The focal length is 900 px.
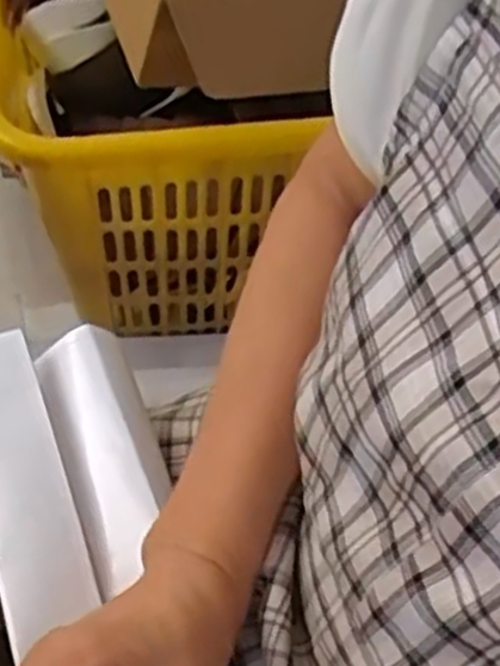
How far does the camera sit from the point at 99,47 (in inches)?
37.51

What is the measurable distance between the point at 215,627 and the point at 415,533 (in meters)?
0.120

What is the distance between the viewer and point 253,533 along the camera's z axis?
377mm

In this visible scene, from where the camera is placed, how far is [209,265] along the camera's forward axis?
3.278 ft

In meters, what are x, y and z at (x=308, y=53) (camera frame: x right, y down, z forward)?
(0.049, -0.233, 0.824)

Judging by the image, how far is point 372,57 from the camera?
357 millimetres

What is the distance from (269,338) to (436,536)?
0.175 metres

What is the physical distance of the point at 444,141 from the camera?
0.281 meters

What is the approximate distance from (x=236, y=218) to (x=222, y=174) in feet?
0.211

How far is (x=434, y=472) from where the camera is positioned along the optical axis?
24.3 cm

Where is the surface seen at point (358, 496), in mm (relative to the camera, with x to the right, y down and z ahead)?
(36, 54, 293)

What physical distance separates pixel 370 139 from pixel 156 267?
0.646 meters

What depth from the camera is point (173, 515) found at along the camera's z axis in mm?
387

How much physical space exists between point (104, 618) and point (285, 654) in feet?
0.247

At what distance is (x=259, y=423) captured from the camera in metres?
0.395

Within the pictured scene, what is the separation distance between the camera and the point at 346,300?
1.015 feet

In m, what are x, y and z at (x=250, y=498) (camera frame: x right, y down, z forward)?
(0.000, 0.072, 0.379)
